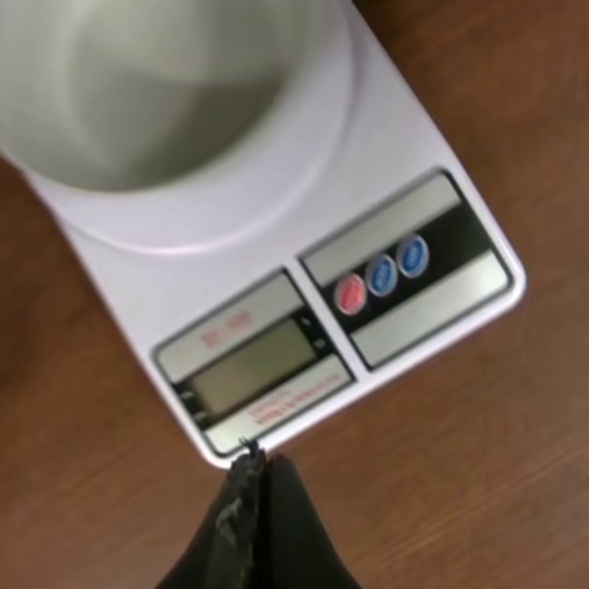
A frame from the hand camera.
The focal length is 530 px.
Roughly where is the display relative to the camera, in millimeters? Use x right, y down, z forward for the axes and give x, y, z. (2, 24, 219)
